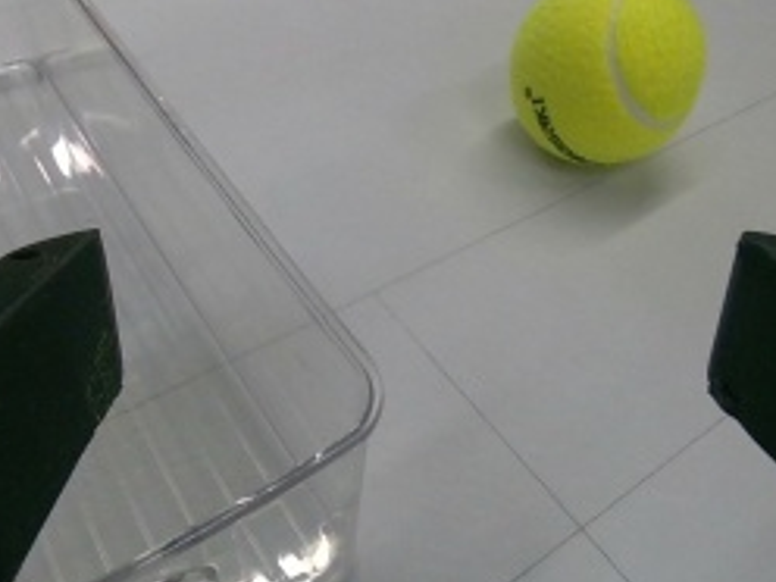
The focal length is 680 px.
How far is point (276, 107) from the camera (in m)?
0.27
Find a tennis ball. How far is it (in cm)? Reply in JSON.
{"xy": [608, 51], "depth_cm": 21.3}
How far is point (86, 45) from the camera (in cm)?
29.4
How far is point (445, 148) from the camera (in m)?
0.26
